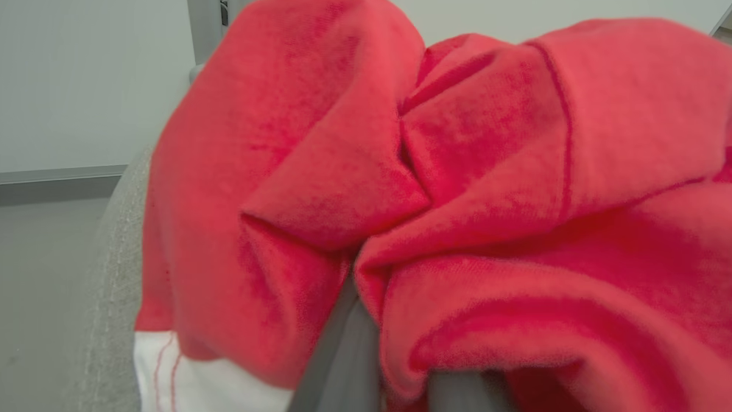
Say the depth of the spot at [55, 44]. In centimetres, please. ~38.8cm.
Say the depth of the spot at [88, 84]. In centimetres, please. ~43.0cm.
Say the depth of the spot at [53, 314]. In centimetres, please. ~41.4cm.
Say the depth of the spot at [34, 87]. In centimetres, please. ~41.5cm.
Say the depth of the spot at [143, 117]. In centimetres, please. ~48.1cm.
